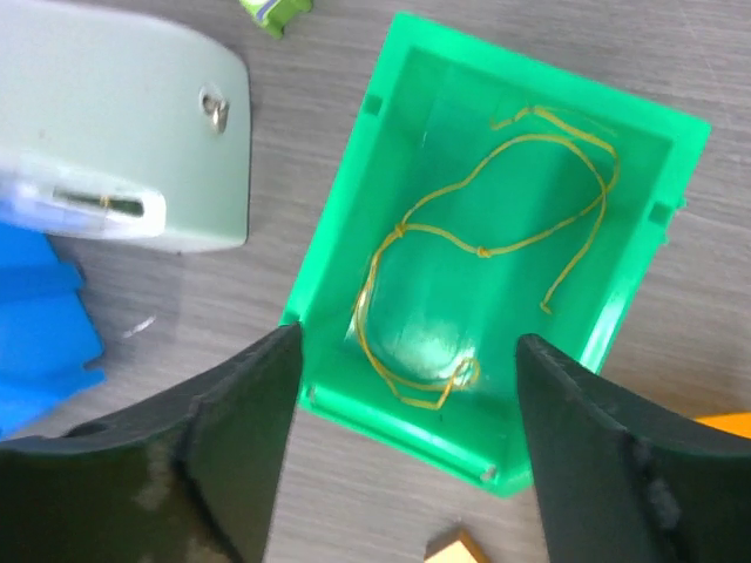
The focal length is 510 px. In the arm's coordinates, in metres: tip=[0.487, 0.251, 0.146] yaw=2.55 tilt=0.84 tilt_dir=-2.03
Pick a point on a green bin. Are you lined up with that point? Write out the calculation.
Green bin: at (453, 302)
Going straight down, the gripper lands at: (445, 304)
Gap right in the image ≈ 0.004 m
Gap up in the image ≈ 0.001 m
Image right, in the arm's axes = (cos(yaw), sin(yaw)) = (cos(2.55), sin(2.55)) = (-0.830, 0.558)
Image up, in the arm's axes = (-sin(yaw), cos(yaw)) = (-0.558, -0.830)
Move = gap right × image right + gap up × image up = 0.004 × (-0.830, 0.558) + 0.001 × (-0.558, -0.830) = (-0.004, 0.001) m
Target = tip + move = (0.487, 0.251) + (-0.004, 0.001) = (0.483, 0.252) m
Length of the move = √((-0.004)² + 0.001²) = 0.004 m
Lined up (within 0.02 m)? 0.004 < 0.02, so yes
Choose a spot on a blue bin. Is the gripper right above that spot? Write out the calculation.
Blue bin: at (8, 340)
Going straight down, the gripper lands at: (445, 304)
Gap right in the image ≈ -0.205 m
Gap up in the image ≈ -0.016 m
Image right, in the arm's axes = (cos(yaw), sin(yaw)) = (cos(2.55), sin(2.55)) = (-0.830, 0.558)
Image up, in the arm's axes = (-sin(yaw), cos(yaw)) = (-0.558, -0.830)
Move = gap right × image right + gap up × image up = -0.205 × (-0.830, 0.558) + (-0.016) × (-0.558, -0.830) = (0.179, -0.101) m
Target = tip + move = (0.487, 0.251) + (0.179, -0.101) = (0.666, 0.150) m
Length of the move = √(0.179² + (-0.101)²) = 0.206 m
Lined up (within 0.02 m)? 0.206 ≥ 0.02, so no
